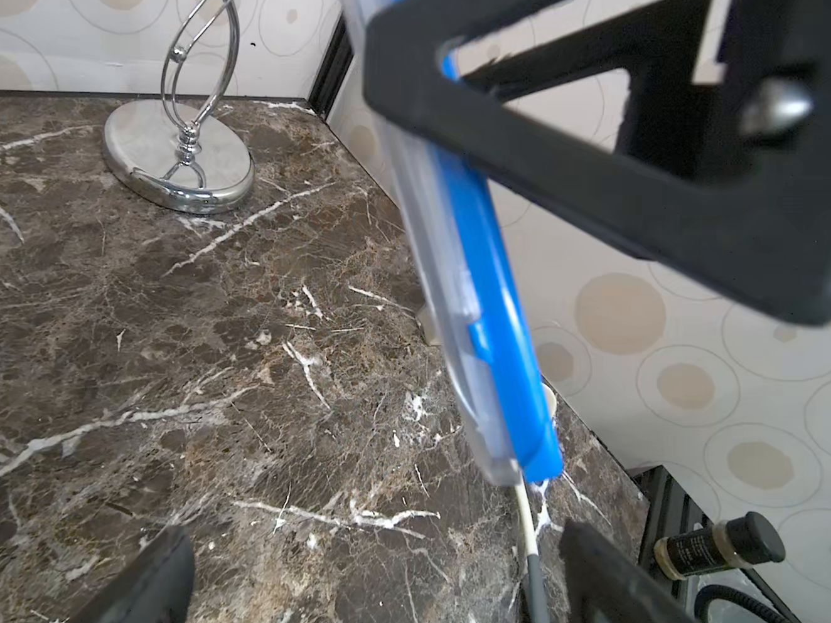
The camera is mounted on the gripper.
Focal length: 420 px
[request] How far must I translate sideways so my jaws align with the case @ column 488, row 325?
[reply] Taken left-right from the claw, the case @ column 488, row 325 is located 24 millimeters to the right.
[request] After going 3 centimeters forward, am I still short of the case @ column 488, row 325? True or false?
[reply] False.
